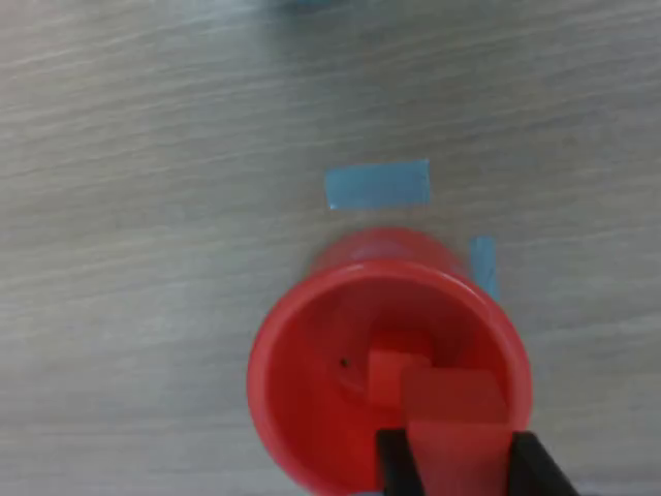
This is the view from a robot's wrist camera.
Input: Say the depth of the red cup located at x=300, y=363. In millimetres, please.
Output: 258 mm.
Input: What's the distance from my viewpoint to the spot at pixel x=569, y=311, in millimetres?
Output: 275 mm.
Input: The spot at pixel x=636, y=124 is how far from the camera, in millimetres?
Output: 251 mm.
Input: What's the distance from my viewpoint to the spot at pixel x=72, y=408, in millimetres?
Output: 313 mm.
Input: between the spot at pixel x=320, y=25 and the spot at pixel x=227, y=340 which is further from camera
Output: The spot at pixel x=227, y=340.
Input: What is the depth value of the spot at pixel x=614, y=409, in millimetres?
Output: 287 mm.
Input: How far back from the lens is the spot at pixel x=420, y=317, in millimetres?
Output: 274 mm.
